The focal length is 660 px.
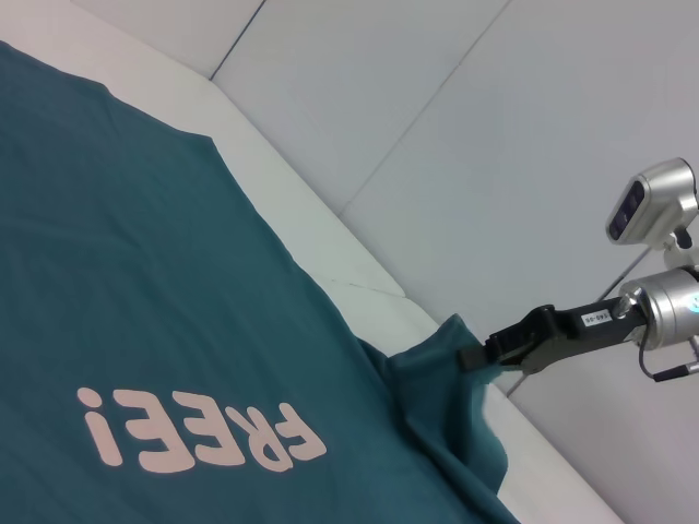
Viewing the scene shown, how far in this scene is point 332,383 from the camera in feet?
1.773

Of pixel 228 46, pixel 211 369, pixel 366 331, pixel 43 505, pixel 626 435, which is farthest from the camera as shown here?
pixel 228 46

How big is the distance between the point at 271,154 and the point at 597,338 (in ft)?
2.230

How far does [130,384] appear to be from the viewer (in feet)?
1.198

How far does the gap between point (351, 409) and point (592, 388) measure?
1.423ft

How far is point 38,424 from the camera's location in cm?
29.7

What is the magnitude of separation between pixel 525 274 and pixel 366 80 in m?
0.395

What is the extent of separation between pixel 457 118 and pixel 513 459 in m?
0.484

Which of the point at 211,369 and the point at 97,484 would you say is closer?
the point at 97,484

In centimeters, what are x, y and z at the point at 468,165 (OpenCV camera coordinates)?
(17.8, -14.3, 94.2)

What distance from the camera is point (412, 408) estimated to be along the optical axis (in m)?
0.577

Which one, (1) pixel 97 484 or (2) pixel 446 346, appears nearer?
(1) pixel 97 484

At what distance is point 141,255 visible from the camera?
19.29 inches

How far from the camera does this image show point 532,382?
87.0 cm

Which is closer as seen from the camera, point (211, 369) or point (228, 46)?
point (211, 369)

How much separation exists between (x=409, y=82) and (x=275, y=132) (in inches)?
9.85

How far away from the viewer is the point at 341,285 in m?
0.774

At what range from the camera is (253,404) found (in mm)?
435

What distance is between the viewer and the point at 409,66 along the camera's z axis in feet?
3.286

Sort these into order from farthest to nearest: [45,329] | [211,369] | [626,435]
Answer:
[626,435]
[211,369]
[45,329]

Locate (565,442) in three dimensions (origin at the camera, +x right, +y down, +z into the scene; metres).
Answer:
(0.281, 0.222, 0.845)

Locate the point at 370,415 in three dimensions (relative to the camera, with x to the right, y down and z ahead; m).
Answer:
(0.023, 0.121, 0.542)

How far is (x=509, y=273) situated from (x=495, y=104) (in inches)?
9.31
